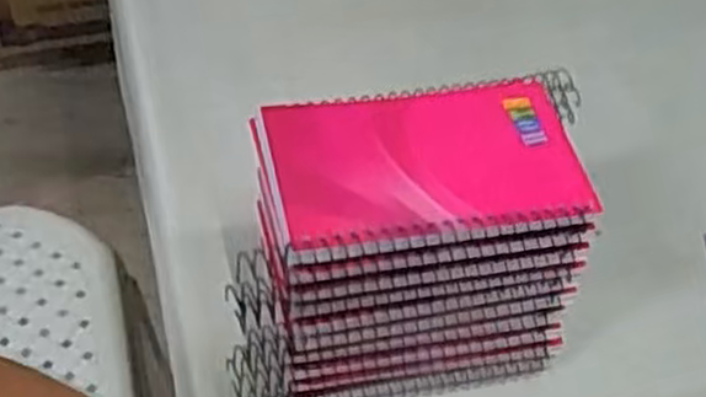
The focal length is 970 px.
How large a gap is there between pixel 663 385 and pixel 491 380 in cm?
8.7

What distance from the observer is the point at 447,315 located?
1.400 ft

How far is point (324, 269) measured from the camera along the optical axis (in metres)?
0.38

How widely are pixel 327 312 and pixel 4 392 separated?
12.5 cm

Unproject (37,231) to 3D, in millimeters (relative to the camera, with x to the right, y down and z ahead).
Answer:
(-266, 28, 846)

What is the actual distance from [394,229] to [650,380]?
0.18m

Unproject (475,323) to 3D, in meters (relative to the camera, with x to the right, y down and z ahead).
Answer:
(0.056, 0.057, 0.439)

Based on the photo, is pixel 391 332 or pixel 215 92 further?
pixel 215 92

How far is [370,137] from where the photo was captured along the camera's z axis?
1.326ft

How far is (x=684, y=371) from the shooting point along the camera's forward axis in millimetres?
480

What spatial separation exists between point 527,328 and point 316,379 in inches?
3.93

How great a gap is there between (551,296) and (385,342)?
7.8cm

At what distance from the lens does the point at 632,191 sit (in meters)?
0.59

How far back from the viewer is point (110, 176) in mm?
1642

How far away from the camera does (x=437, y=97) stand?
0.44 m

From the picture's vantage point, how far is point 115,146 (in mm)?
1674

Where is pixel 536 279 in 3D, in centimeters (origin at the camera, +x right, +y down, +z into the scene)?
(8.1, 3.5, 42.1)

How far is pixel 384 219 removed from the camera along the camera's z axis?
0.38 meters
